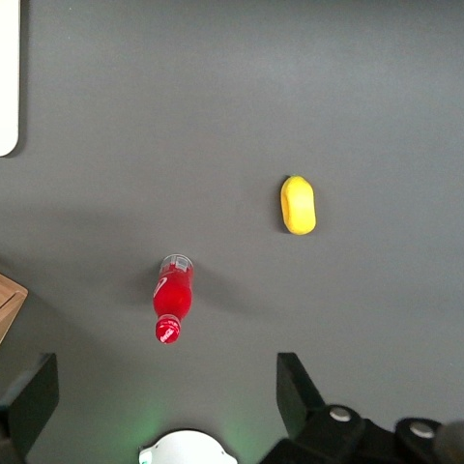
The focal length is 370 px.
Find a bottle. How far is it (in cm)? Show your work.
Position in the image: (174, 289)
Opposite edges: (153, 298), (190, 299)
Span in the image = sqrt((190 - 153)^2 + (299 - 298)^2) = 37 px
Physical span: about 4.9 cm
Distance from the camera = focal length * physical span / span in the image = 370 * 4.9 / 37 = 49.0 cm
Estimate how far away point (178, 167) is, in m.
0.553
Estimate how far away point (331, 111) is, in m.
0.525
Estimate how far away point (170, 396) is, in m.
0.678
